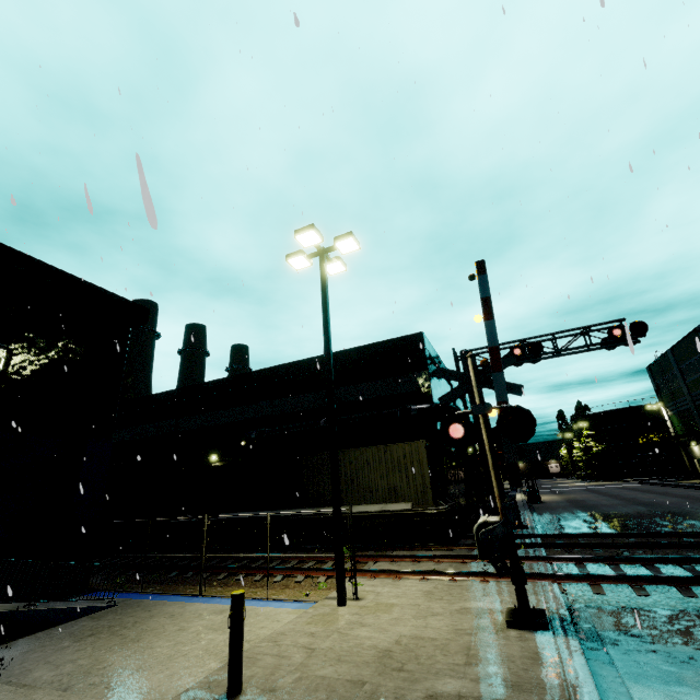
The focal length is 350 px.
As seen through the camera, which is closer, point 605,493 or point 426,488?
point 426,488

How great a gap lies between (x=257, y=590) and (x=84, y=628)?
4177mm

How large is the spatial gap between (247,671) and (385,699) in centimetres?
233

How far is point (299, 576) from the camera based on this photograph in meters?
10.8

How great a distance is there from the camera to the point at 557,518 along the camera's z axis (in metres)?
21.2

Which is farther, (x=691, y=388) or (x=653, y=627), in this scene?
(x=691, y=388)

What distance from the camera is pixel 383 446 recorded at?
51.1ft

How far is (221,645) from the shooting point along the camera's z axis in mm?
6672

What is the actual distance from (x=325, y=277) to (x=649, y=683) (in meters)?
10.5

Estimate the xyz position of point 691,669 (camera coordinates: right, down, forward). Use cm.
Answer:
(491, 460, 503)

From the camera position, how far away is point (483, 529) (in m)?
6.75

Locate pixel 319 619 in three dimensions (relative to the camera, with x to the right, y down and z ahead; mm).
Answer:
(-628, 5633, 7312)

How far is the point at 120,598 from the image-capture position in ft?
34.5

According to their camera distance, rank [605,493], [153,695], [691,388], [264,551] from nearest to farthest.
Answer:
[153,695] → [264,551] → [605,493] → [691,388]

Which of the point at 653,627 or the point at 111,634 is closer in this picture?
the point at 653,627

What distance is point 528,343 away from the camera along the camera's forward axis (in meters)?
17.0

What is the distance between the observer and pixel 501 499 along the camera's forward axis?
7.03 meters

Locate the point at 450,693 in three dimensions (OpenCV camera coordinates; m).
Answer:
(1.27, 4.38, 4.45)

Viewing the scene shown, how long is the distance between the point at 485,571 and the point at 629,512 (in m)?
18.9

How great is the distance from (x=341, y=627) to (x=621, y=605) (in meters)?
5.82

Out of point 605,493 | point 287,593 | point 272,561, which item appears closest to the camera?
point 287,593

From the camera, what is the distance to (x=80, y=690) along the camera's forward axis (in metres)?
5.45

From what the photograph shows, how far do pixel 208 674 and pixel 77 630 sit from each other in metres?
4.91
